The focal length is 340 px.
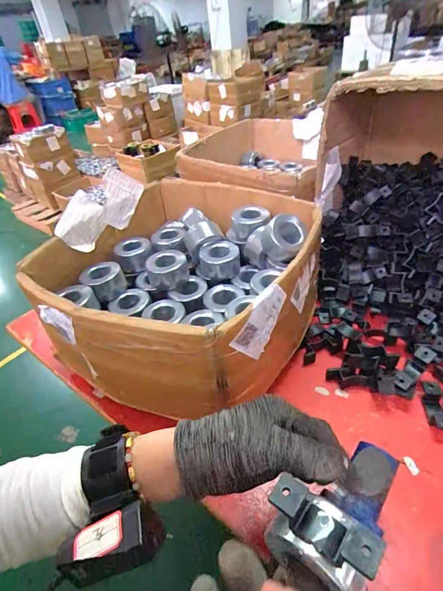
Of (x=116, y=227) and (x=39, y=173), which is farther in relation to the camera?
(x=39, y=173)

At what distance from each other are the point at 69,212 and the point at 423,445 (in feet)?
1.85

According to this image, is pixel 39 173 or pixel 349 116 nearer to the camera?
pixel 349 116

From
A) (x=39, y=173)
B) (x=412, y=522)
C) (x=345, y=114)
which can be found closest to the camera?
(x=412, y=522)

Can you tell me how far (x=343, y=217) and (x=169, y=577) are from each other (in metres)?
0.60

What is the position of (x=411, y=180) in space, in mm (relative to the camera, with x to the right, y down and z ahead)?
(336, -203, 593)

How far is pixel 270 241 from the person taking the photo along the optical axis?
501mm

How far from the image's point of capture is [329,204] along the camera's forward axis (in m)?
0.67

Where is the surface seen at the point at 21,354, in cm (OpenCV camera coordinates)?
(-86.6, 25.1, 150.4)

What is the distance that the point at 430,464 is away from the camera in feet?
1.23

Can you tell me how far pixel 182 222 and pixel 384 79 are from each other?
0.37m

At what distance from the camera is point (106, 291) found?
0.53 meters

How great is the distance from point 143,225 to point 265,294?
427mm

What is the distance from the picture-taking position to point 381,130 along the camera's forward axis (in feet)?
1.96

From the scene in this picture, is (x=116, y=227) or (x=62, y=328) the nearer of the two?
(x=62, y=328)

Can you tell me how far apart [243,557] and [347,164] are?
25.25 inches

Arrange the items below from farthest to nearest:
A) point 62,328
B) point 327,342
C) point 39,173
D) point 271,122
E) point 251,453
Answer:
1. point 39,173
2. point 271,122
3. point 327,342
4. point 62,328
5. point 251,453

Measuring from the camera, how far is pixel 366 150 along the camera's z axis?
632 millimetres

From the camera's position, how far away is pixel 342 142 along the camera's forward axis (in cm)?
61.0

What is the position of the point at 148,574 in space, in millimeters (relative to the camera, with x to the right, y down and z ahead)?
(-93, 358, 447)

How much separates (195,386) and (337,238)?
36.9cm

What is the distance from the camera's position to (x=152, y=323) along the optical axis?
1.112 ft

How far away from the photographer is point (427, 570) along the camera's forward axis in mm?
303
